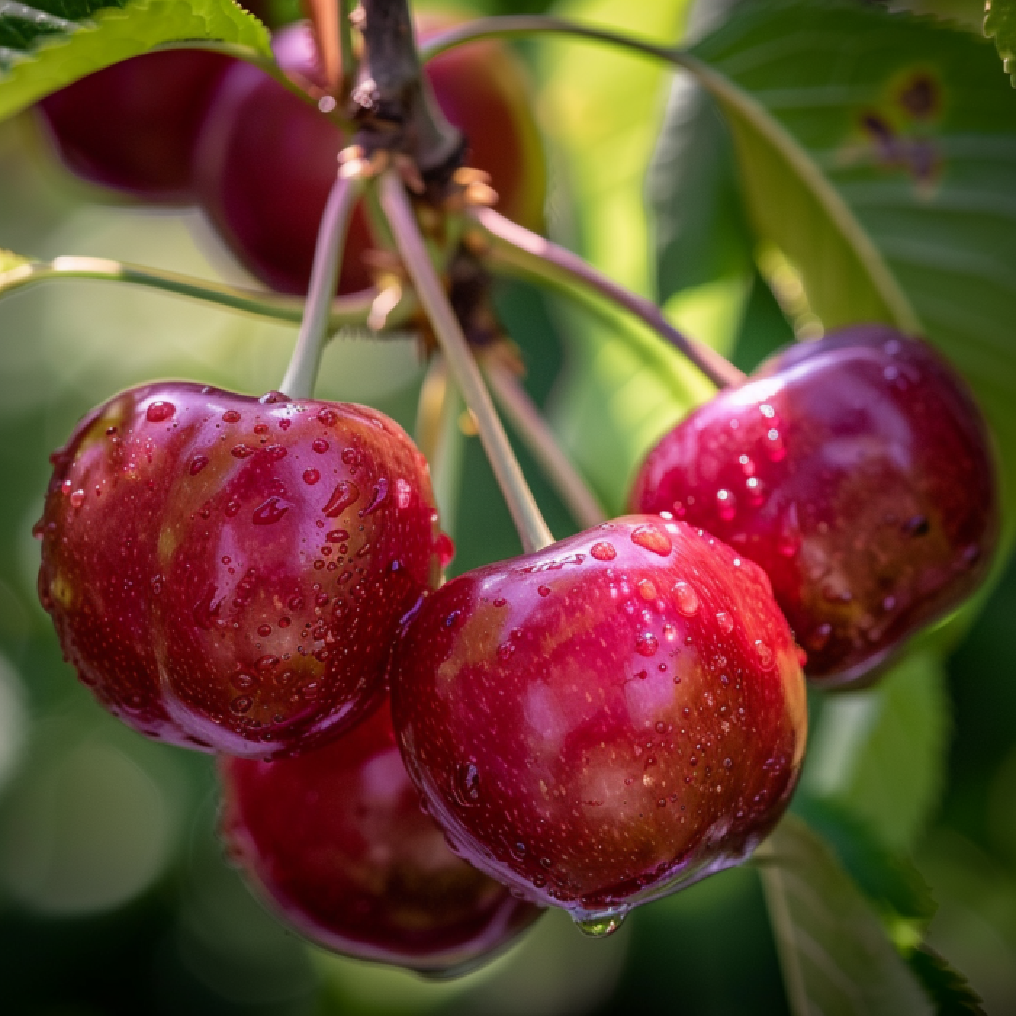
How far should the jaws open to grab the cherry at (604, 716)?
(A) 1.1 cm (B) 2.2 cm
(B) 2.2 cm
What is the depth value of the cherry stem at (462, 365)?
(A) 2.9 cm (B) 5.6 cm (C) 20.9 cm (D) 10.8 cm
(D) 10.8 cm
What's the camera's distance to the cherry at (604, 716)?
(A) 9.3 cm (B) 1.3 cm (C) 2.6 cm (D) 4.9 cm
(A) 9.3 cm
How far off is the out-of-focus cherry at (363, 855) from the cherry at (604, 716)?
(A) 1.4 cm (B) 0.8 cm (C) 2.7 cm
(C) 2.7 cm
